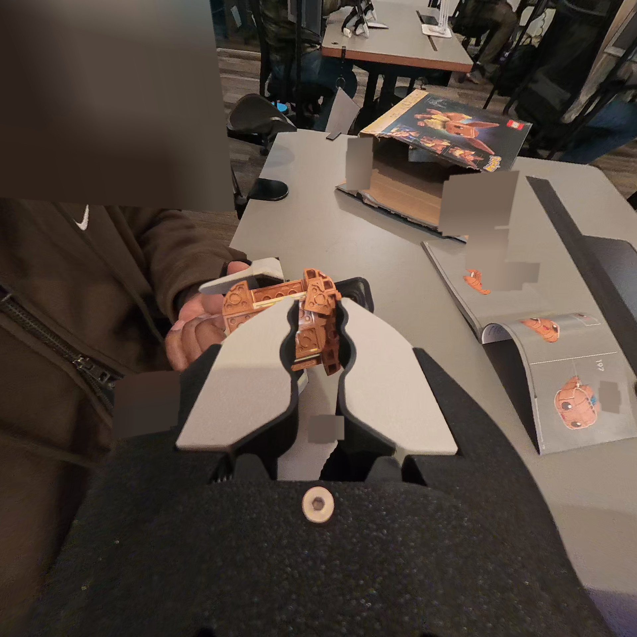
Identify the one closer to the camera: the spot at <192, 403> or the spot at <421, 25>.
spot at <192, 403>

Can you tell me whether the spot at <217, 376> or the spot at <443, 8> is closer to the camera?
spot at <217, 376>

Verify: the spot at <285, 276> has smaller depth from the camera than the spot at <356, 377>.
no

Give the 3D distance separating the spot at <371, 90> and the spot at <356, 377>. Measure in millimeters. Leave out the unit.
2875

Guess how far the spot at <371, 90> is from the lens. Measure in millimeters. Leave out the unit.
2200

